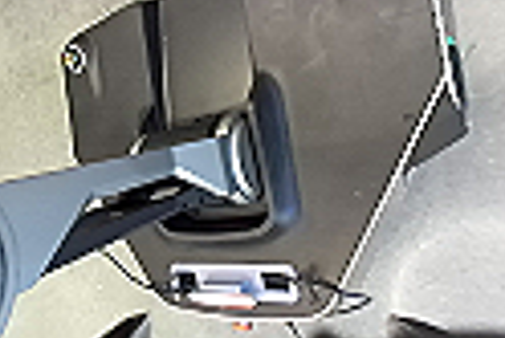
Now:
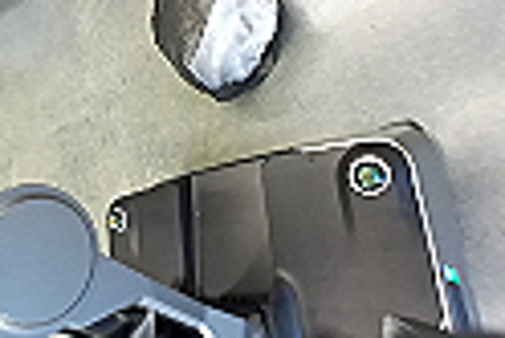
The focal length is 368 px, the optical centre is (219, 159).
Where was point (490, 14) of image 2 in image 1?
out of view
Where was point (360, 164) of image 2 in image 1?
out of view
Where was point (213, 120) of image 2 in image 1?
out of view
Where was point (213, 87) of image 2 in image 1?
out of view
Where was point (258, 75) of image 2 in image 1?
out of view
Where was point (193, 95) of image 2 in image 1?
out of view
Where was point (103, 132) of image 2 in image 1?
out of view
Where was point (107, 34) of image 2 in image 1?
out of view
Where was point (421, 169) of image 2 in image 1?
out of view
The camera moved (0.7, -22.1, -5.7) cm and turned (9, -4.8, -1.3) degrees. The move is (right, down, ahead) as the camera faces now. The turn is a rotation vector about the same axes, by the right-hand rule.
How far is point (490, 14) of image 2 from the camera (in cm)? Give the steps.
Match in image 1: out of view, so can't triangulate
Estimated depth ≈ 66.5 cm
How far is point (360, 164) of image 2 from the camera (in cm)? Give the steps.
Match in image 1: out of view, so can't triangulate
Estimated depth ≈ 51.0 cm
